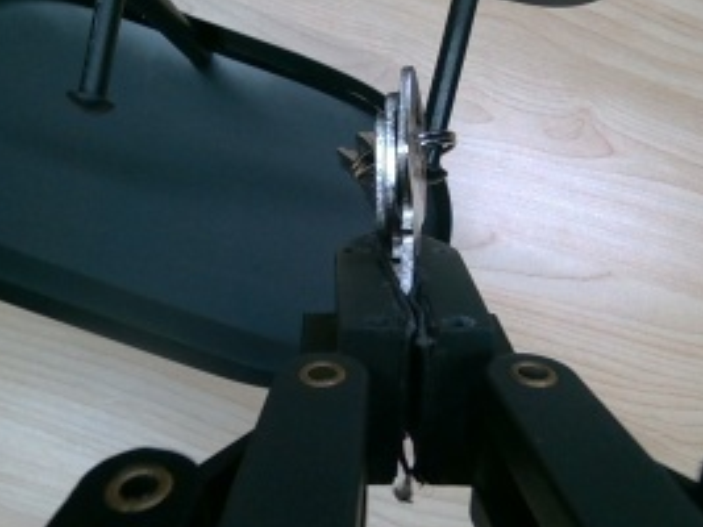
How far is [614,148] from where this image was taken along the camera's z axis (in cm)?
29.8

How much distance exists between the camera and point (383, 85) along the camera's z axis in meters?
0.292

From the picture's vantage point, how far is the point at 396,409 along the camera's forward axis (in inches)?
3.27

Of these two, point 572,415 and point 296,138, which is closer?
point 572,415

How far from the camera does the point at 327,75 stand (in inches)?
10.98

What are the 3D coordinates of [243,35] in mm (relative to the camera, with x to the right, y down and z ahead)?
(-49, -105, 260)

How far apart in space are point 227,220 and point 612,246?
200 millimetres

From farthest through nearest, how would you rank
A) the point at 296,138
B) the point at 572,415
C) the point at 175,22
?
the point at 296,138 → the point at 175,22 → the point at 572,415

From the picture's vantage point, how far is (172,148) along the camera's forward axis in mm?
287

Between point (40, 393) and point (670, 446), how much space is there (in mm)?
332

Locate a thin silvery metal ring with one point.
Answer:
(398, 180)

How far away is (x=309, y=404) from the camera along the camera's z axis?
0.225ft

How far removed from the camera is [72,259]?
288 mm

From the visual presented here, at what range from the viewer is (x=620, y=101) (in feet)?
0.973

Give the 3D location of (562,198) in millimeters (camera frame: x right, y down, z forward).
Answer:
(110, -34, 298)

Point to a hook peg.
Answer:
(456,56)

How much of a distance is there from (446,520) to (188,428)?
0.473 feet

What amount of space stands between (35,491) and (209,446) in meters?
0.092

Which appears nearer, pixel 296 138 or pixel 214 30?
pixel 214 30
